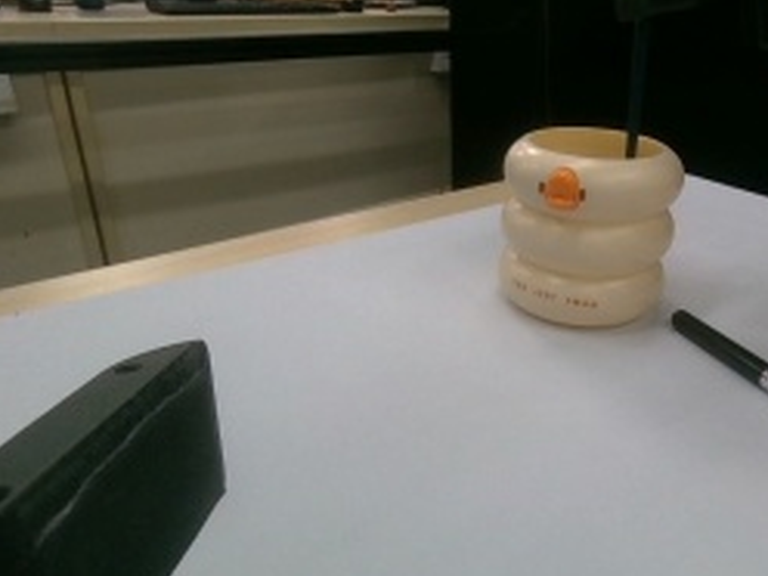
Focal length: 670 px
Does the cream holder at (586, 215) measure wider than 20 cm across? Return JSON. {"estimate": false}
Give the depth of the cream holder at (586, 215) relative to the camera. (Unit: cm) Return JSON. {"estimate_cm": 35.6}
